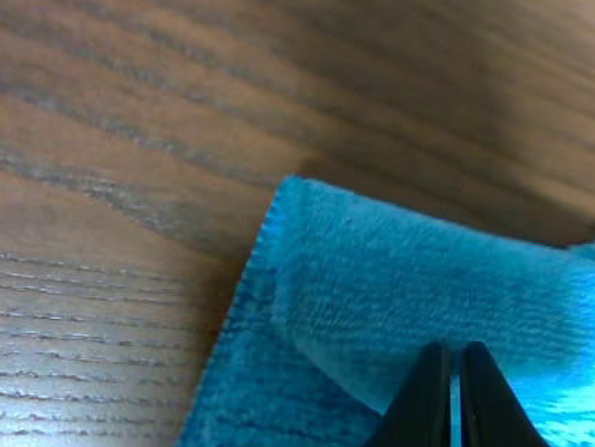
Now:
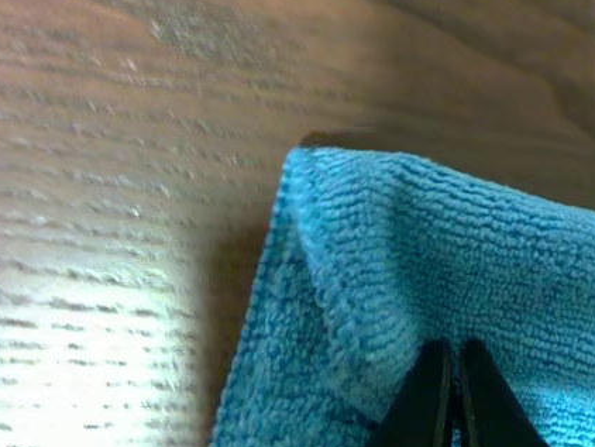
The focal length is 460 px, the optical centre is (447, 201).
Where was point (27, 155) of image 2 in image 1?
[142, 371]
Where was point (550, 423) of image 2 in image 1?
out of view
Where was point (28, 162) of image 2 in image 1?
[142, 376]
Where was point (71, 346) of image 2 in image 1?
out of view
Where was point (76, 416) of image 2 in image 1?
out of view
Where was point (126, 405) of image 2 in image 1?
out of view
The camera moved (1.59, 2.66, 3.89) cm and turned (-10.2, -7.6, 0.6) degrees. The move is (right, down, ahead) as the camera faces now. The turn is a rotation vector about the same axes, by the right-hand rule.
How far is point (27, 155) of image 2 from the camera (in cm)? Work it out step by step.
Same point in image 1: (142, 371)
Lens distortion: too large to triangulate
Estimated depth ~ 7.5 cm
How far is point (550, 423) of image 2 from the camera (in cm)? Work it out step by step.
Same point in image 1: out of view, so can't triangulate
Estimated depth ~ 9.9 cm
